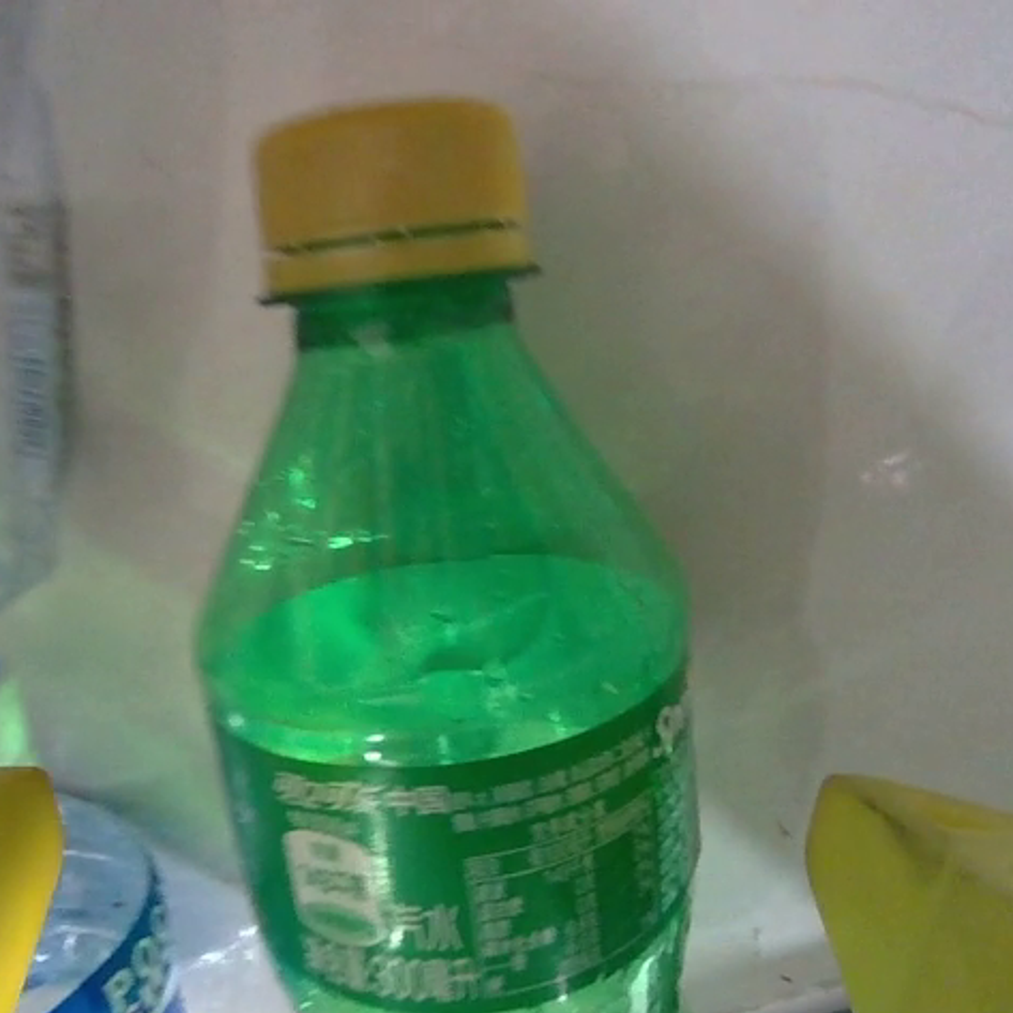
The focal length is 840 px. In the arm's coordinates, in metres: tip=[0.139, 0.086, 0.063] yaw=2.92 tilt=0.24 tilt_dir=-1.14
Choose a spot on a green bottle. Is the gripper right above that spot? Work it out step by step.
Green bottle: pixel (442, 641)
Going straight down, the gripper lands at: (438, 814)
Offset right in the image ≈ 0.001 m
Offset up in the image ≈ 0.023 m
Image right, in the arm's axes = (cos(yaw), sin(yaw)) = (cos(2.92), sin(2.92)) = (-0.976, 0.220)
Image up, in the arm's axes = (-sin(yaw), cos(yaw)) = (-0.220, -0.976)
Move = offset right × image right + offset up × image up = 0.001 × (-0.976, 0.220) + 0.023 × (-0.220, -0.976) = (-0.006, -0.022) m
Target = tip + move = (0.139, 0.086) + (-0.006, -0.022) = (0.133, 0.064) m
Distance to move = √((-0.006)² + (-0.022)²) = 0.023 m
Lined up (within 0.02 m)? 0.023 ≥ 0.02, so no
